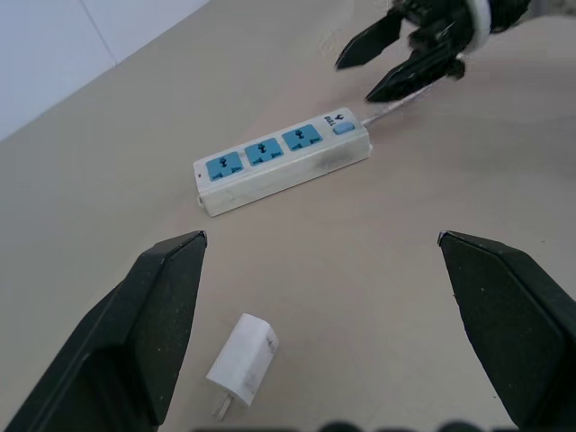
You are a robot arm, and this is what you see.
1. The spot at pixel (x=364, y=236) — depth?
30.3 cm.
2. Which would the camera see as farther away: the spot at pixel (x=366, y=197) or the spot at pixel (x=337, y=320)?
The spot at pixel (x=366, y=197).
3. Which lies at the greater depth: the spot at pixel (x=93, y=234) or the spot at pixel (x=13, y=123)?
The spot at pixel (x=13, y=123).
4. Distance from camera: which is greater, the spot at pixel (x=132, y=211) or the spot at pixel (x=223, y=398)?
The spot at pixel (x=132, y=211).
